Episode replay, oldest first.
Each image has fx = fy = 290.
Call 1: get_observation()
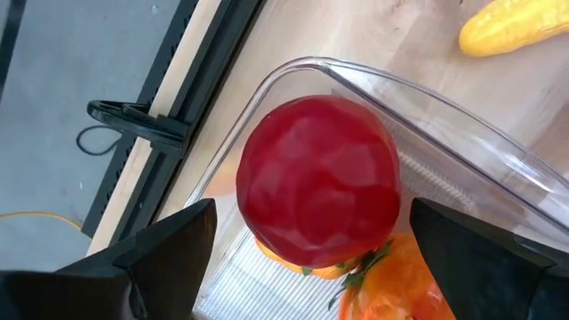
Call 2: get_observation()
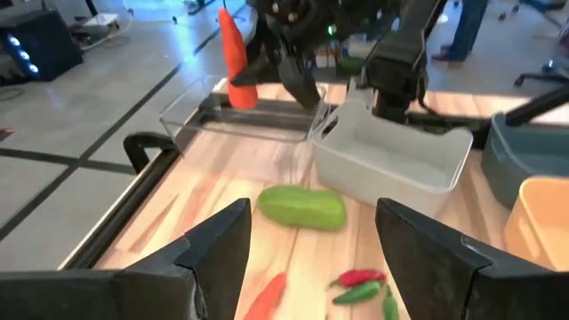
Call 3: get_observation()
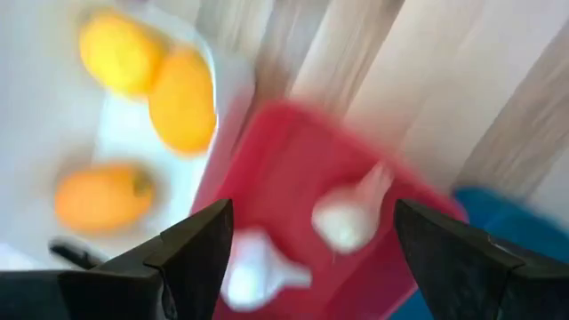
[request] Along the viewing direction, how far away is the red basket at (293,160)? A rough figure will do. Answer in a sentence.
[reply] It's roughly 22 cm from the lens.
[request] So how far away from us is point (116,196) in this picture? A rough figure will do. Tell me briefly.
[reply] 22 cm or so.
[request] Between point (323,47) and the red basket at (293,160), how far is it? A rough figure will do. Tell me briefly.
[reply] Roughly 8 cm.
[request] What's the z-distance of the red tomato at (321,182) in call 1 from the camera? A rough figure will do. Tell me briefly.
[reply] Maybe 9 cm.
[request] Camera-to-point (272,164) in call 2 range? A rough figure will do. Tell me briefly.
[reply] Around 49 cm.
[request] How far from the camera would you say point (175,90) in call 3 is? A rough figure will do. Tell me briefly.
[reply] Roughly 18 cm.
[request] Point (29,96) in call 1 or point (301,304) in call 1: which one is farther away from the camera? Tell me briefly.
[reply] Farther: point (29,96) in call 1
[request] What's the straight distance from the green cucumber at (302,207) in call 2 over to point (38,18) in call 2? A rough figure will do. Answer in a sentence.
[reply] I'd say 332 cm.
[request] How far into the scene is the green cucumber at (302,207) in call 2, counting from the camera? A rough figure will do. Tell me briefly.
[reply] Approximately 37 cm.
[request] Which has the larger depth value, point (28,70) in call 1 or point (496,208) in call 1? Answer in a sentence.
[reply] Point (28,70) in call 1 is more distant.
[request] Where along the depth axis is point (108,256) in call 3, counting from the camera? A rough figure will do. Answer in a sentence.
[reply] Point (108,256) in call 3 sits about 23 cm away.
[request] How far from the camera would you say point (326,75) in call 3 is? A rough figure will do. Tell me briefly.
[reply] Looks like 20 cm.
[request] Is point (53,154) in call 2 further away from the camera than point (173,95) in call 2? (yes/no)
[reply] No
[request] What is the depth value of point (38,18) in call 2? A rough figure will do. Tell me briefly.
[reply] Approximately 249 cm.
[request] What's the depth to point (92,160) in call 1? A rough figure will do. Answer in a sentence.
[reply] Its depth is about 124 cm.
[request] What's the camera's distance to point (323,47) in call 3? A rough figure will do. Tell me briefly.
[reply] 20 cm, roughly.
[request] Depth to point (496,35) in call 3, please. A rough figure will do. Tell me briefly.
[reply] 17 cm, roughly.
